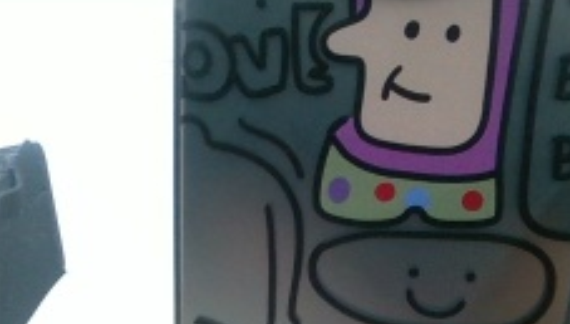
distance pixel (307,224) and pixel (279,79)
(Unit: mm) My estimate is 28 mm.
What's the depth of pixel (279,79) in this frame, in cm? About 9.8 cm.
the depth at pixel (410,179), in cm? 9.8 cm from the camera.
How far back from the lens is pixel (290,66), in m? Its depth is about 0.097 m.
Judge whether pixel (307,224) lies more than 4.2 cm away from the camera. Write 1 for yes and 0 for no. 1
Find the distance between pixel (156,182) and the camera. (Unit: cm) The camera is 24.4 cm from pixel (156,182).
